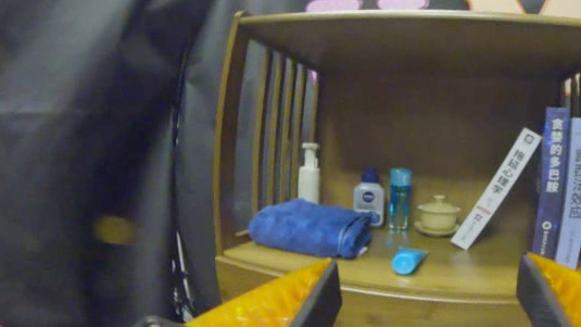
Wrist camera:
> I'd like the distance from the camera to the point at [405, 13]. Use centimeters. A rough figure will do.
Roughly 40 centimeters from the viewpoint.
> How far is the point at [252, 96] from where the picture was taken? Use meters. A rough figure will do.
Its depth is about 0.92 meters.
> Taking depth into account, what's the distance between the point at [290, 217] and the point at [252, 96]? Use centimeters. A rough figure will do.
Looks like 48 centimeters.
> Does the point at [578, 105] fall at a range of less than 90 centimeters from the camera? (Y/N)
Y
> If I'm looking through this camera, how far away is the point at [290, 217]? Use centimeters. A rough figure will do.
About 55 centimeters from the camera.
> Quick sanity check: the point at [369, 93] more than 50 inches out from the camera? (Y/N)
N
